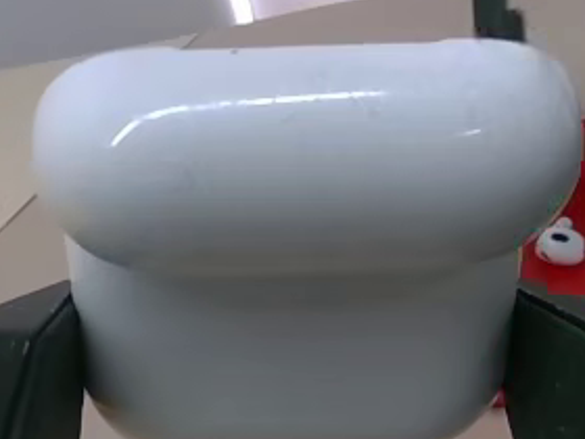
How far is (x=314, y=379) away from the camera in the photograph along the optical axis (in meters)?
0.090

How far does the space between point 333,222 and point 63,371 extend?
33 mm

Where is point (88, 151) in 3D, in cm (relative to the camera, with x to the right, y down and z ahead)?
(-1.8, -0.6, 7.1)

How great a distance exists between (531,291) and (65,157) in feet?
0.172

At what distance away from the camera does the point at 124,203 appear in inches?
2.82

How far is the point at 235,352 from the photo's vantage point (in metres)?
0.088

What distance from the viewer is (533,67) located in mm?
76

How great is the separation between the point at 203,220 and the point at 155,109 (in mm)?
11

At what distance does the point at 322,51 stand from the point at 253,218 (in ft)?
0.059

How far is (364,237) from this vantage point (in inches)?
2.93

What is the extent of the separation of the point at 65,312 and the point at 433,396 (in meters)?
0.041

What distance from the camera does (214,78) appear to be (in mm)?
75

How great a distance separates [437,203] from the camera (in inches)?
2.87

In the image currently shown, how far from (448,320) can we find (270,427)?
23mm

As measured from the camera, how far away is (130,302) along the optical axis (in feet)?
0.279

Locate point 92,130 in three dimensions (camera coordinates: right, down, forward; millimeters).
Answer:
(-18, -8, 72)

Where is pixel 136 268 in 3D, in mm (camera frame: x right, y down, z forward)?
(-15, 5, 77)

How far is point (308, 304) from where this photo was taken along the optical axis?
0.086 m
